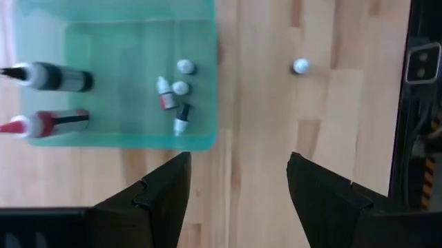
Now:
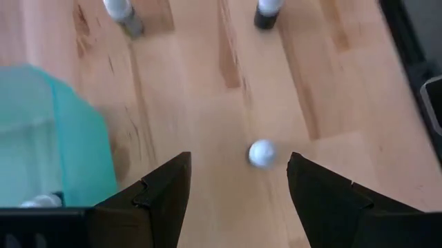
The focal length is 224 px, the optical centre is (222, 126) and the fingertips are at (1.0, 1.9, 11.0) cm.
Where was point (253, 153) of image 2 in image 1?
[296, 64]
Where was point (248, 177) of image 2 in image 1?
[287, 80]
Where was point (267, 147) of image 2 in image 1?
[305, 62]
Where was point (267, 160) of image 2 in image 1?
[301, 71]
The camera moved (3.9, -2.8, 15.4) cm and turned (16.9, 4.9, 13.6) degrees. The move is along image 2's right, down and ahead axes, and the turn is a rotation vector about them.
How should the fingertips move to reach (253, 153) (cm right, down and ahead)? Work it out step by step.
Match in image 1: (296, 64)
Lens distortion: small
Without the rotation = (296, 64) rotated by (-16.9, -4.9, -13.6) degrees = (265, 119)
Disparity in y = 119 - 153 = -34 px
Pixels from centre = 119 - 126 = -7 px
Depth = (focal length * move down - pixels from centre * move ahead) / disparity = (224 * (-2.8) - (-7) * 15.4) / (-34) = (-627.2 - (-107.8)) / (-34) = -519.4 / (-34) = 15.3 cm
Right of the camera = (x - centre x) * depth / focal length = (253 - 222) * 15.3 / 224 = 2.1 cm
Down from the camera = (y - centre y) * depth / focal length = (153 - 126) * 15.3 / 224 = 1.8 cm
From the fingertips = (right, down, depth) - fingertips = (2.1, 1.8, 15.3) - (1.0, 1.9, 11.0) = (1.1, -0.1, 4.3) cm
Would the fingertips close on that exact spot? no
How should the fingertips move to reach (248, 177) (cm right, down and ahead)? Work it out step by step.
Match in image 1: (287, 80)
Lens distortion: small
Without the rotation = (287, 80) rotated by (-16.9, -4.9, -13.6) degrees = (261, 135)
Disparity in y = 135 - 177 = -42 px
Pixels from centre = 135 - 126 = 9 px
Depth = (focal length * move down - pixels from centre * move ahead) / disparity = (224 * (-2.8) - 9 * 15.4) / (-42) = (-627.2 - 138.6) / (-42) = -765.8 / (-42) = 18.2 cm
Right of the camera = (x - centre x) * depth / focal length = (248 - 222) * 18.2 / 224 = 2.1 cm
Down from the camera = (y - centre y) * depth / focal length = (177 - 126) * 18.2 / 224 = 4.1 cm
From the fingertips = (right, down, depth) - fingertips = (2.1, 4.1, 18.2) - (1.0, 1.9, 11.0) = (1.1, 2.2, 7.2) cm
Would the fingertips close on that exact spot? no
